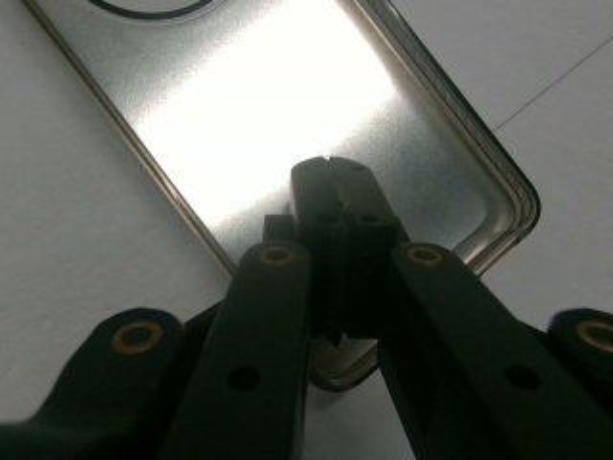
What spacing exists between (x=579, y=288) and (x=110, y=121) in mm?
138

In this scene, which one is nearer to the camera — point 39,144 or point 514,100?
point 39,144

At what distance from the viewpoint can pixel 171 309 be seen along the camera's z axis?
4.02 inches

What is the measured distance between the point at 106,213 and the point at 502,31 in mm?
127

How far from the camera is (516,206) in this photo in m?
0.120

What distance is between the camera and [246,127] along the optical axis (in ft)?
0.365

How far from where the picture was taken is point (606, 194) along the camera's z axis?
5.00 inches

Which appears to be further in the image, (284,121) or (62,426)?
(284,121)

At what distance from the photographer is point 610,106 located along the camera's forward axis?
131 mm

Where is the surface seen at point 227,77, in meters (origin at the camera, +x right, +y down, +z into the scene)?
(-0.022, -0.041, 0.112)

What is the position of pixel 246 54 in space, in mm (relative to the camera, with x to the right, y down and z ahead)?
(-17, -48, 114)

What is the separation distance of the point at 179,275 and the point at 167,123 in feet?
0.130

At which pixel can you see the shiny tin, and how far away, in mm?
[276, 94], 114 mm

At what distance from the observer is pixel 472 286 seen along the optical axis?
0.069 m

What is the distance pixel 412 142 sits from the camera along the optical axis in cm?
11.9

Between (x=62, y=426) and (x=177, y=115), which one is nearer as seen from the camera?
(x=62, y=426)

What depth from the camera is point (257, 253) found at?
78mm

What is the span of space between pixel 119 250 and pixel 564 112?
13.5 cm
